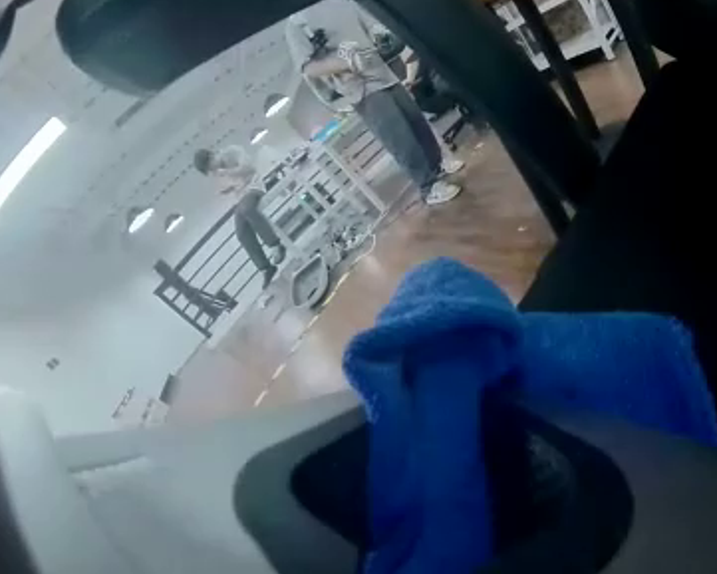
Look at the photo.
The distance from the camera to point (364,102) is 1478 millimetres.
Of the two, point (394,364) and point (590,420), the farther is point (394,364).
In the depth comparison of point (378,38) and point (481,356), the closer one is point (481,356).
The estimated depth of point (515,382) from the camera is 88 millimetres.
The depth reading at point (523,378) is 89 millimetres.
